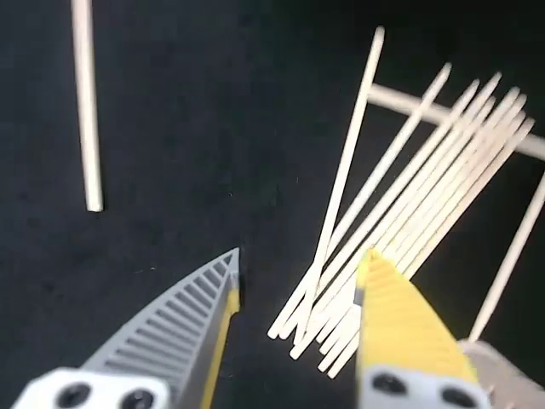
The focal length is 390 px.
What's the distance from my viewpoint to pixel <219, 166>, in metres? 0.230 metres
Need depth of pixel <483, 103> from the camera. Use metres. 0.231 metres
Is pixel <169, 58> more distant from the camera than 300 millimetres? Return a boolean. False
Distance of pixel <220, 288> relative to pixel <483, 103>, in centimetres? 20.3 centimetres
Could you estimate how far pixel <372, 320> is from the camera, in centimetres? 9.8 centimetres
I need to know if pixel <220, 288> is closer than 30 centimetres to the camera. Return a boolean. True
